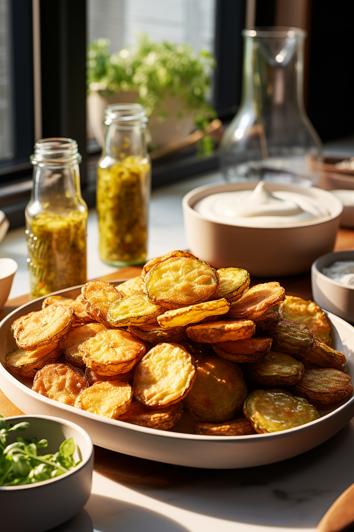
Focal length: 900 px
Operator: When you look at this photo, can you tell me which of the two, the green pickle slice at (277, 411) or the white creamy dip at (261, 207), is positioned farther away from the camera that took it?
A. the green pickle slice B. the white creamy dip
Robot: B
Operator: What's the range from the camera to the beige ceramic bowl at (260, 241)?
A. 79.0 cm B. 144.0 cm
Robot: A
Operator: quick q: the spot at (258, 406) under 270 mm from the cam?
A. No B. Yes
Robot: A
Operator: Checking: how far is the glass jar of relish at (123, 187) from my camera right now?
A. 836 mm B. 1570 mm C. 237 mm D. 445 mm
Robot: A
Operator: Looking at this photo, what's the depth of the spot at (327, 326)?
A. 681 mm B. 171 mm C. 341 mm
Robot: A
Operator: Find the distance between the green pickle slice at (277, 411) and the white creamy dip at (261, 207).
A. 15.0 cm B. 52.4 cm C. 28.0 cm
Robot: C
